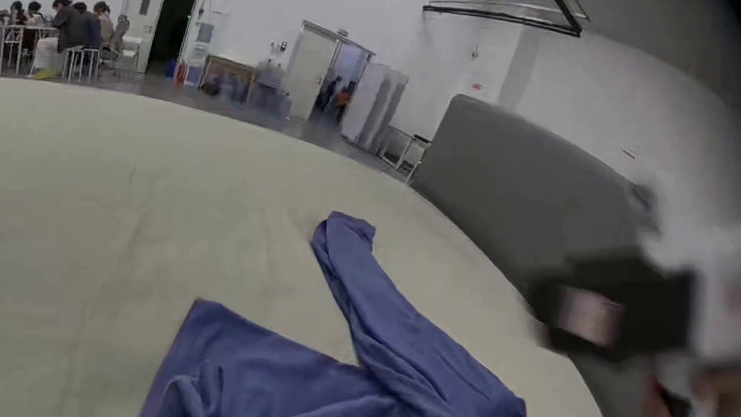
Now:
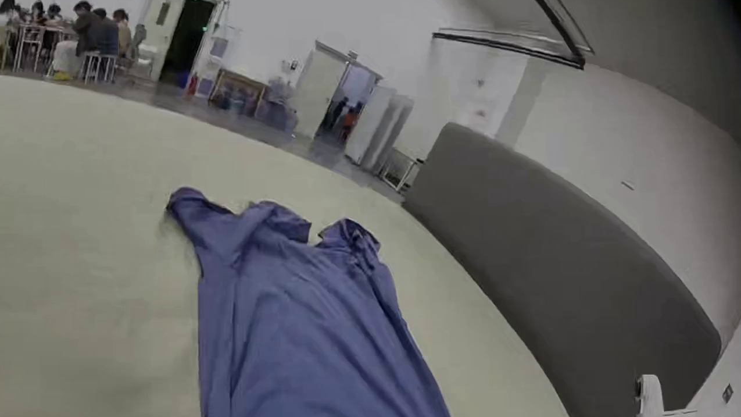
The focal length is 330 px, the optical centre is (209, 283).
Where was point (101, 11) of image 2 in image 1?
[81, 6]
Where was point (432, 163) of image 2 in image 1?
[440, 139]
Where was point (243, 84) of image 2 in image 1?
[233, 69]
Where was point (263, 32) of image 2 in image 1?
[249, 15]
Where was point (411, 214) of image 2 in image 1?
[417, 192]
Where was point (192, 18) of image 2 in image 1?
[176, 6]
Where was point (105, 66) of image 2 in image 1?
[89, 61]
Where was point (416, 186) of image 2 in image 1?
[424, 163]
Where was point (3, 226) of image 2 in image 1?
out of view
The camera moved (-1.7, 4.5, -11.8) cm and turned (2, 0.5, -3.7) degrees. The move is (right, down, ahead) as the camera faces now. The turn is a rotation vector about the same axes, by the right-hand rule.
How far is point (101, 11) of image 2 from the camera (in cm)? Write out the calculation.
Same point in image 1: (81, 6)
Lens distortion: too large to triangulate
Depth ≈ 363.5 cm
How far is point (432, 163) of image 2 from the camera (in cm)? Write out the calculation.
Same point in image 1: (440, 139)
Lens distortion: too large to triangulate
Depth ≈ 125.4 cm
